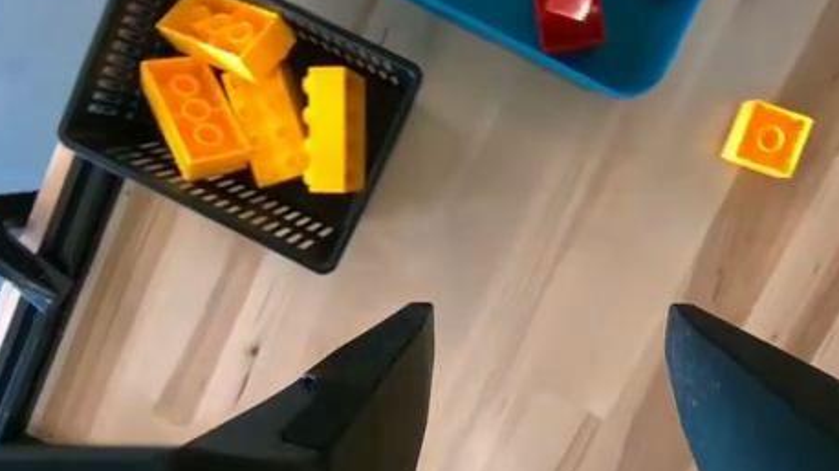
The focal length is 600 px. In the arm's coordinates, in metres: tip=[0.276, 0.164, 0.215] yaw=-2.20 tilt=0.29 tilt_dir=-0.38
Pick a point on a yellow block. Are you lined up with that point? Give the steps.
Yellow block: at (228, 32)
Where the gripper would land: (556, 236)
Offset right in the image ~ -0.165 m
Offset up in the image ~ 0.108 m
Image right, in the arm's axes = (cos(yaw), sin(yaw)) = (cos(-2.20), sin(-2.20)) = (-0.589, -0.808)
Image up, in the arm's axes = (-sin(yaw), cos(yaw)) = (0.808, -0.589)
Move = offset right * image right + offset up * image up = -0.165 * (-0.589, -0.808) + 0.108 * (0.808, -0.589) = (0.184, 0.070) m
New position = tip + move = (0.276, 0.164) + (0.184, 0.070) = (0.460, 0.234) m
Length of the move = sqrt(0.184**2 + 0.070**2) = 0.197 m
Lined up (within 0.02 m)? 0.197 >= 0.02, so no
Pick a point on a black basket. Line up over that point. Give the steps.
Black basket: at (295, 222)
Where the gripper would land: (556, 236)
Offset right in the image ~ -0.142 m
Offset up in the image ~ 0.010 m
Image right, in the arm's axes = (cos(yaw), sin(yaw)) = (cos(-2.20), sin(-2.20)) = (-0.589, -0.808)
Image up, in the arm's axes = (-sin(yaw), cos(yaw)) = (0.808, -0.589)
Move = offset right * image right + offset up * image up = -0.142 * (-0.589, -0.808) + 0.010 * (0.808, -0.589) = (0.092, 0.109) m
New position = tip + move = (0.276, 0.164) + (0.092, 0.109) = (0.368, 0.273) m
Length of the move = sqrt(0.092**2 + 0.109**2) = 0.143 m
Lined up before the move (within 0.02 m)? 0.143 >= 0.02, so no
